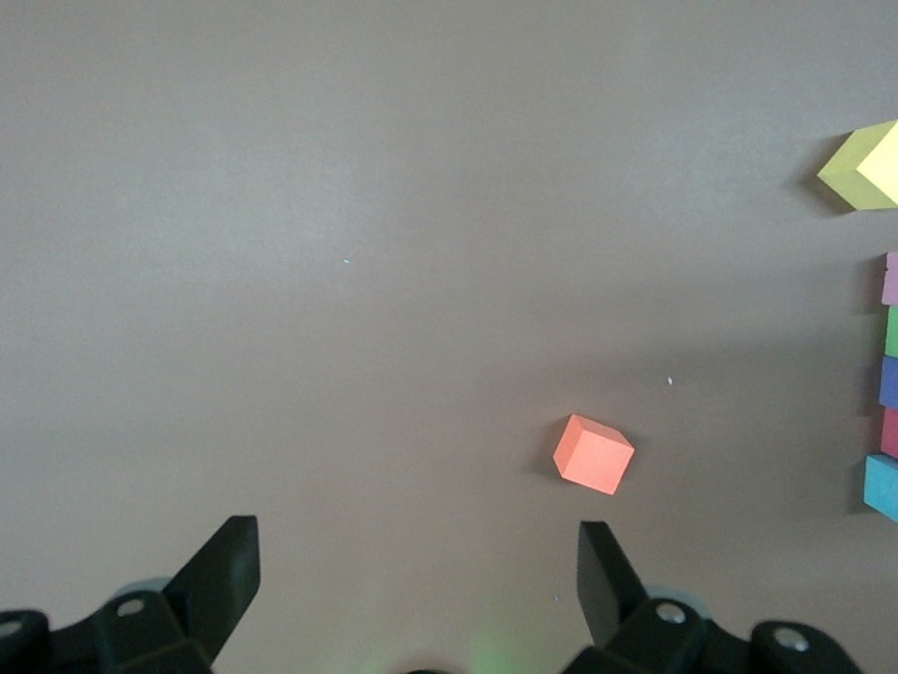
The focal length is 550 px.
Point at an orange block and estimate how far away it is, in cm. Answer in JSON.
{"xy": [594, 452], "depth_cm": 59.5}
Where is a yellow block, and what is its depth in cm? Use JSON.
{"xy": [862, 172], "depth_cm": 54.4}
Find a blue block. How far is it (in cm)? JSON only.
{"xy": [877, 480], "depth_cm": 65.0}
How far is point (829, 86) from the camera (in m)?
0.582
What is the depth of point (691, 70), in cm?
57.8
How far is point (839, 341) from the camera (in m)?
0.635
